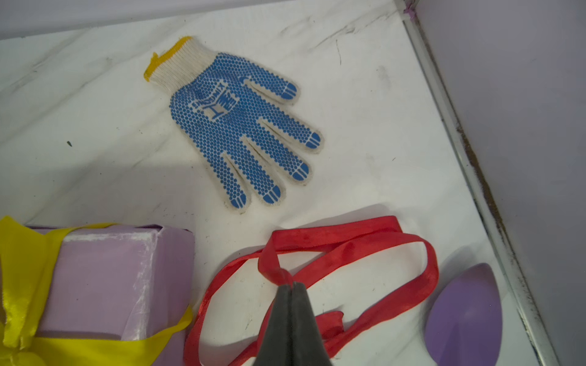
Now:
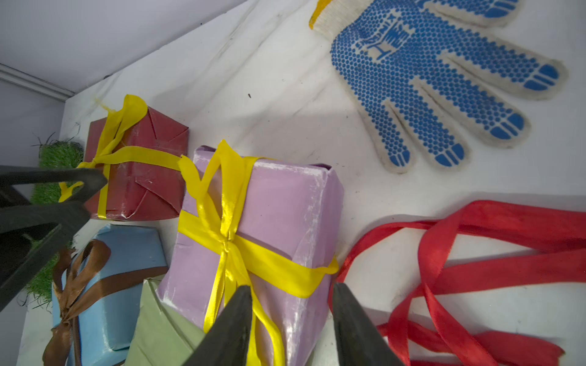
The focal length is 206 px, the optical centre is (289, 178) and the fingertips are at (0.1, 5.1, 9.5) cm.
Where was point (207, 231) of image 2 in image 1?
out of view
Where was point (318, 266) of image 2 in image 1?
[158, 330]
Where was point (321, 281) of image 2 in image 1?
[167, 343]
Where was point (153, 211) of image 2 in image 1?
out of view
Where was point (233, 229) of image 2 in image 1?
[29, 332]
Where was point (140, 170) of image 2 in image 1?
out of view
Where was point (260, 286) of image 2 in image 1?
out of view
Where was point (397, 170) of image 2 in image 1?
[238, 211]
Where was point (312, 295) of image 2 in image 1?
[154, 365]
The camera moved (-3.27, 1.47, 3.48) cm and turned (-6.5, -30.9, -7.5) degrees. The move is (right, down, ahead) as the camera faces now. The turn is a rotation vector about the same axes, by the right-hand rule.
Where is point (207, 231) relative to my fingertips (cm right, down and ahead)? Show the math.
Match in image 1: out of view, so can't triangulate
Depth by eye ≈ 15.7 cm
Right of the camera ≈ -6.2 cm
Down from the camera ≈ 3.8 cm
From the fingertips = (right, down, depth) − fingertips = (-6.2, 3.8, 15.7) − (0.1, 5.1, 9.5) = (-6.3, -1.3, 6.2) cm
Is that point where the fingertips would close? no
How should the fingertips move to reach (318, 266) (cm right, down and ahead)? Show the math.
Match in image 1: (158, 330)
Lens distortion: small
With the camera's turn undone = (158, 330) rotated by (6.5, 30.9, 7.5) degrees = (274, 268)
Parallax in x = 274 − 318 = -44 px
Pixels from centre = 274 − 289 = -15 px
Depth = (focal length × move right − pixels from centre × move ahead) / parallax = (206 × (-3.27) − (-15) × 3.48) / (-44) = (-673.62 − (-52.2)) / (-44) = -621.42 / (-44) = 14.1 cm
Right of the camera ≈ 2.0 cm
Down from the camera ≈ 5.6 cm
From the fingertips = (right, down, depth) − fingertips = (2.0, 5.6, 14.1) − (0.1, 5.1, 9.5) = (1.9, 0.5, 4.6) cm
Is that point where the fingertips would close? no
